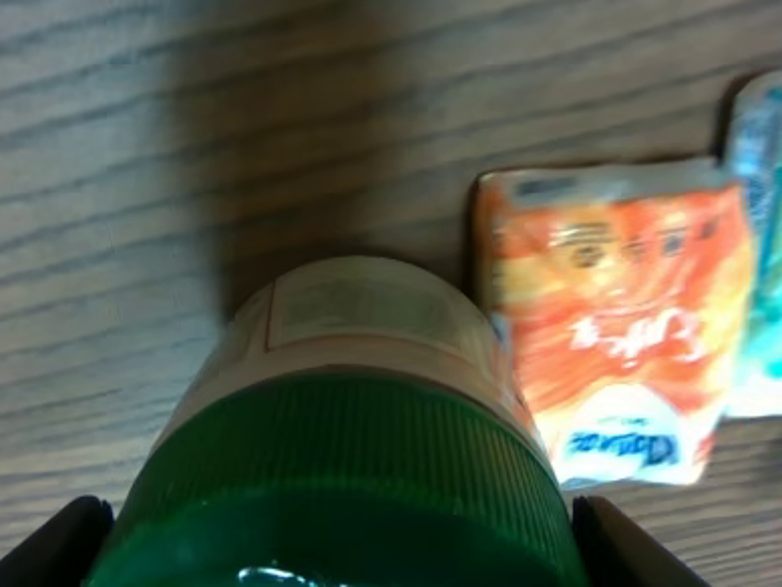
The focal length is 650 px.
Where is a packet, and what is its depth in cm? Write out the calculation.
Location: (612, 244)
Opposite edges: (498, 332), (745, 318)
Size in the image = √((745 − 498)² + (332 − 318)²) = 247 px
True size ≈ 5.3 cm
Depth = focal length × true size / size in the image = 650 × 5.3 / 247 = 13.9 cm
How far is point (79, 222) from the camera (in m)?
0.144
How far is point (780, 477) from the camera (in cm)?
20.2
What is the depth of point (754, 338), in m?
0.144
